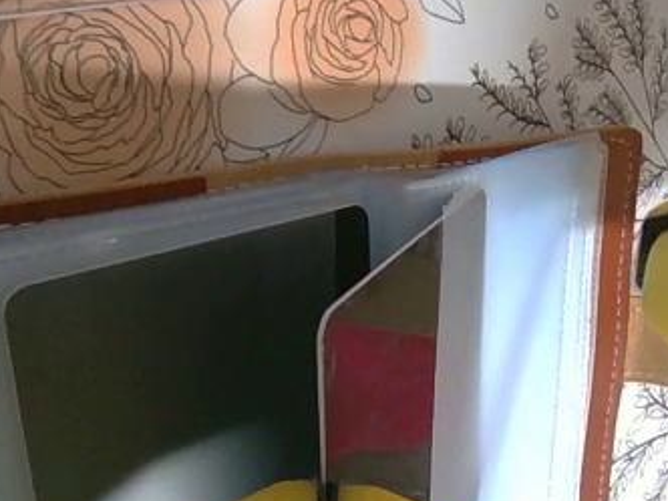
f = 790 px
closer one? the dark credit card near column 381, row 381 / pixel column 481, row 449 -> the dark credit card near column 381, row 381
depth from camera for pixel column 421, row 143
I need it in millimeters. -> Roughly 140 millimeters from the viewpoint.
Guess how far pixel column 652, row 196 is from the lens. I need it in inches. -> Around 7.6 inches.
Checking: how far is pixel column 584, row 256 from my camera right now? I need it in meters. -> Its depth is about 0.157 meters.
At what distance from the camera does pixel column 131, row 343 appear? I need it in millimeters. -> 97 millimeters, roughly.
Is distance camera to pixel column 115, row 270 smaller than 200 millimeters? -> Yes.
